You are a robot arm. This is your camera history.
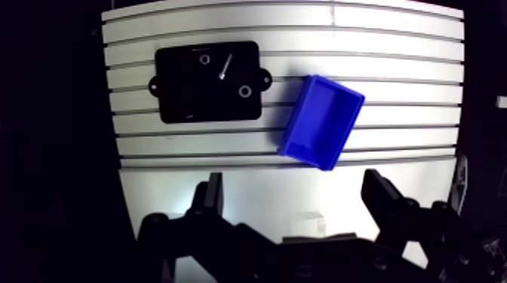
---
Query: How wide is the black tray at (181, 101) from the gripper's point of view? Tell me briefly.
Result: Close to 150 mm.
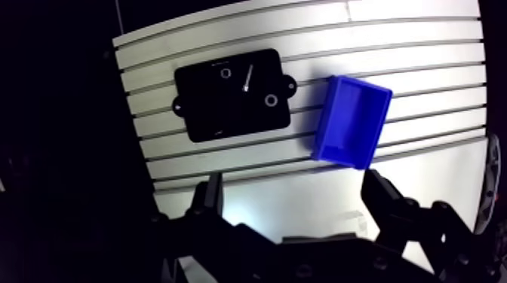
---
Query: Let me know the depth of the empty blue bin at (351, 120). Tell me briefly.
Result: 538 mm, roughly.
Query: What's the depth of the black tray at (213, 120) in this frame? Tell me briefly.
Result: Close to 553 mm.
